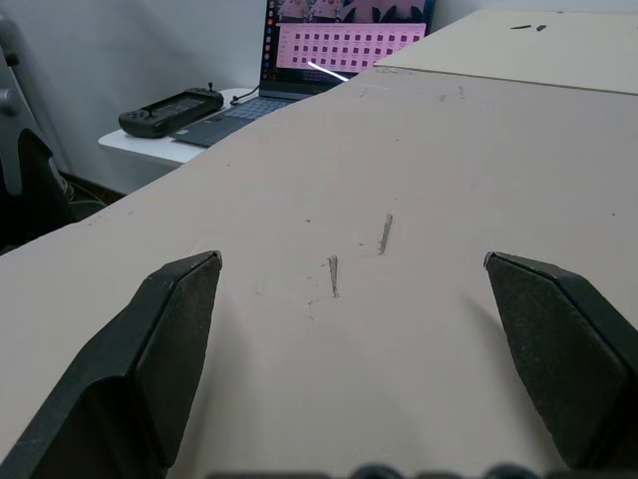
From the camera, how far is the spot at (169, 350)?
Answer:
0.069 m.
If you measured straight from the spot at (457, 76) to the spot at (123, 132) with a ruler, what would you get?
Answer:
0.666 m.
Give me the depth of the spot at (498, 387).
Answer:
0.097 m.
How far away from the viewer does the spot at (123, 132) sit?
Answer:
0.763 m.
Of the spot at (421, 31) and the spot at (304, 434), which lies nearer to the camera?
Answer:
The spot at (304, 434).
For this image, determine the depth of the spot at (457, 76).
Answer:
0.323 m.
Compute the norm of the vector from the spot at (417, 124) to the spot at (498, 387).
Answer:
0.184 m.
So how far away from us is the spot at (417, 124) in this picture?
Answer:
0.244 m.
